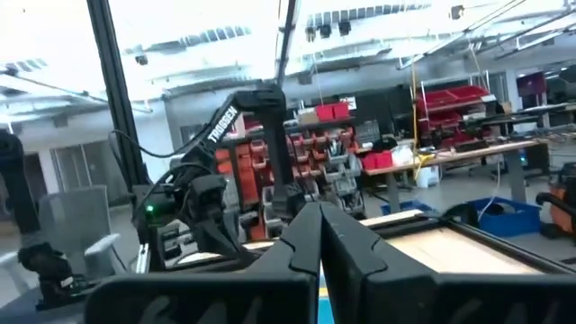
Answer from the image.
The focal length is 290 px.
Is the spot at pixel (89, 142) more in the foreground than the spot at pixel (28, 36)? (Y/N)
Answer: N
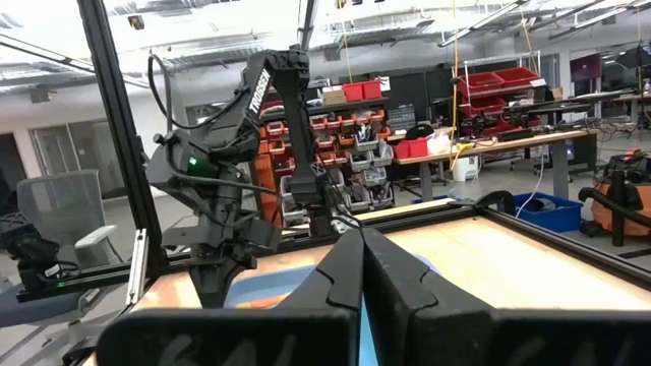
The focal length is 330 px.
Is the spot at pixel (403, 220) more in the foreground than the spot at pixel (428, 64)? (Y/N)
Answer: Y
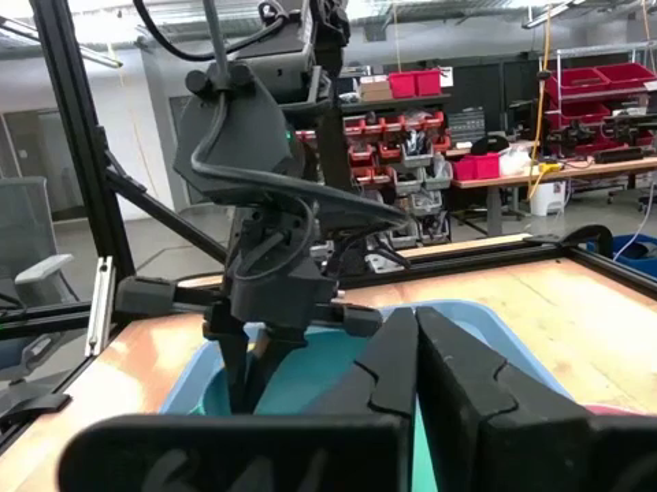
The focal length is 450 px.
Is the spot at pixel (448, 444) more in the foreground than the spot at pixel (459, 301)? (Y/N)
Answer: Y
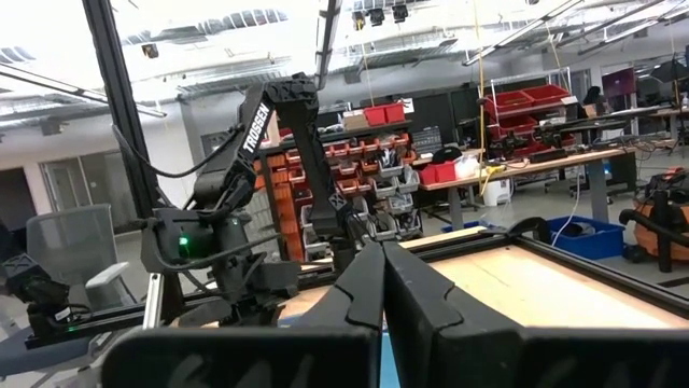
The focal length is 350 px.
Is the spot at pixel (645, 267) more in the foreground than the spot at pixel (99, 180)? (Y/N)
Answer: Y
